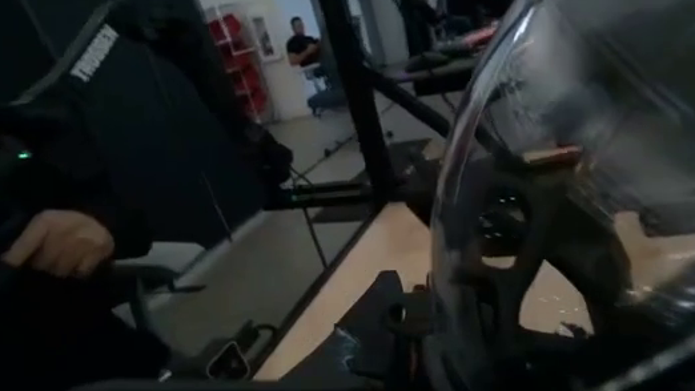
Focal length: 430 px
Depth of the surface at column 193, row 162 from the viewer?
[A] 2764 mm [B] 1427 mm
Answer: [A] 2764 mm
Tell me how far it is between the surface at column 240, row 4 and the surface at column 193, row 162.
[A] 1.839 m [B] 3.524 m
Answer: [A] 1.839 m
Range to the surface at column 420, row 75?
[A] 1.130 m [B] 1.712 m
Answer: [A] 1.130 m
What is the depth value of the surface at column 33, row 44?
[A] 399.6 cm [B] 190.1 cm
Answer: [B] 190.1 cm
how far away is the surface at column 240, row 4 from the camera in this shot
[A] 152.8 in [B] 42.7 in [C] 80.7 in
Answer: [A] 152.8 in
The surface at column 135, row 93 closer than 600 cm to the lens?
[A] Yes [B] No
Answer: [A] Yes
